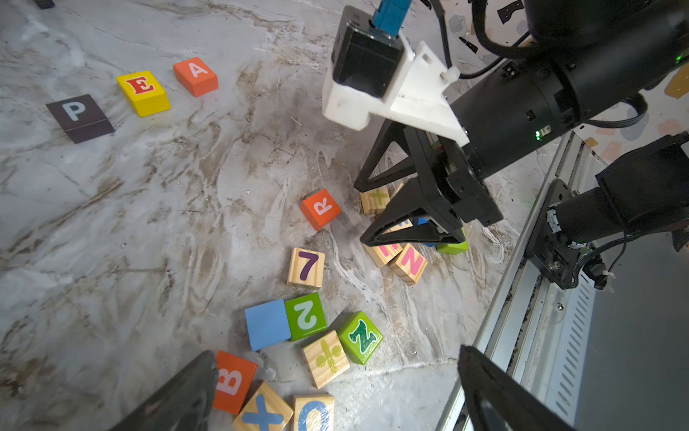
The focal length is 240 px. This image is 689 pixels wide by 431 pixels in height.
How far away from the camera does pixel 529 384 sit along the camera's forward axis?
26.0cm

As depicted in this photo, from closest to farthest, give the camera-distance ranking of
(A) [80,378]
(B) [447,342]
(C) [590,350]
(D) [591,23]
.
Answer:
(D) [591,23]
(A) [80,378]
(B) [447,342]
(C) [590,350]

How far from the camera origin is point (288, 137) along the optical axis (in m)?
0.281

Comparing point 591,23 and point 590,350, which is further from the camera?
point 590,350

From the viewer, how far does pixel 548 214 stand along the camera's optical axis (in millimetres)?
371

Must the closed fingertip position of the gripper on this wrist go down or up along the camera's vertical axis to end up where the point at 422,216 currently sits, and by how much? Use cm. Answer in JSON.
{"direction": "up", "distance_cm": 5.6}

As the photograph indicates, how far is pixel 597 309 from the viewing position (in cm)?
34.4

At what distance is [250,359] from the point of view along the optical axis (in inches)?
7.35

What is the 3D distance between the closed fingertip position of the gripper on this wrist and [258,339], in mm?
109

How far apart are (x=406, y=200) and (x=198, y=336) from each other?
180 mm

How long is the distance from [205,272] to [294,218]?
89 mm

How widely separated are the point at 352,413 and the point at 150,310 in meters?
0.173

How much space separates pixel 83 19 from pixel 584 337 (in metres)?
0.677

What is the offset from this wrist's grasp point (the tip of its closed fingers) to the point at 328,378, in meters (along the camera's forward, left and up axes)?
(0.091, 0.010, -0.060)

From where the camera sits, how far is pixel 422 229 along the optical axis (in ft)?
0.667

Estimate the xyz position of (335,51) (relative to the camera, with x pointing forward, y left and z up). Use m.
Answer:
(0.124, 0.003, 0.083)

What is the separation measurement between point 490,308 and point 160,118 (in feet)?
1.323

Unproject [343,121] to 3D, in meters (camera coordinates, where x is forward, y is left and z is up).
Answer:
(0.141, -0.002, 0.056)

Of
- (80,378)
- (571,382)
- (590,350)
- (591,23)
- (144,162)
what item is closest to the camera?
(591,23)

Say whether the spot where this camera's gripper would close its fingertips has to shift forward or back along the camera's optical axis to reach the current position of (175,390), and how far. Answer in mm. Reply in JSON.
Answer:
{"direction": "back", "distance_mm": 22}

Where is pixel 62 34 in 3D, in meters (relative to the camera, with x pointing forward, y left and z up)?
(0.238, 0.273, 0.175)

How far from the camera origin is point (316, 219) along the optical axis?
0.772 ft

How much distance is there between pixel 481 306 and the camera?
0.280 m

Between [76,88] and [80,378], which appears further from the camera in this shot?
[76,88]

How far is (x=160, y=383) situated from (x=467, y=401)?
0.190 metres

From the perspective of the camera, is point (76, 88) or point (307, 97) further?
point (307, 97)

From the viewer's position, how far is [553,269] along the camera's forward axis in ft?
1.079
